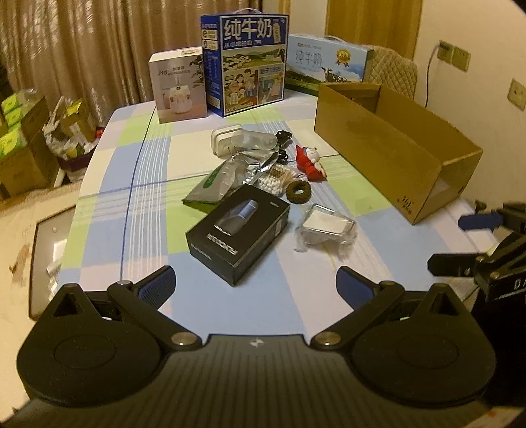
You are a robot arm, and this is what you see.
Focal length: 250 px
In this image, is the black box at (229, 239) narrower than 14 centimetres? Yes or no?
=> yes
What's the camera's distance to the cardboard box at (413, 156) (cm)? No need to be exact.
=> about 32 centimetres
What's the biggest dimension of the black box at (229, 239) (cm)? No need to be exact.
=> about 13 centimetres
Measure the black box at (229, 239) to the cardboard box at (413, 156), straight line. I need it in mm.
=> about 299 millimetres
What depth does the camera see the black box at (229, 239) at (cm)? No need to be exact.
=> about 29 centimetres
